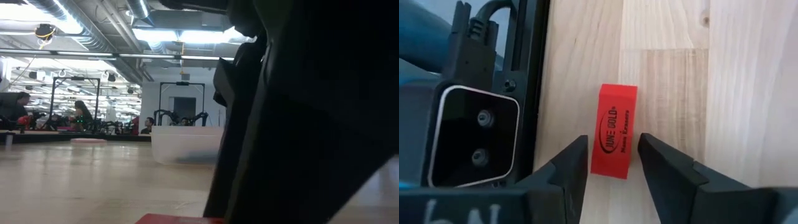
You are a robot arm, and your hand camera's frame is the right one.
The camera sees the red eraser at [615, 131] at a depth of 3.7 in.
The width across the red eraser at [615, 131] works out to 0.7 in.
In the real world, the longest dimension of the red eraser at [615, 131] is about 1.6 in.
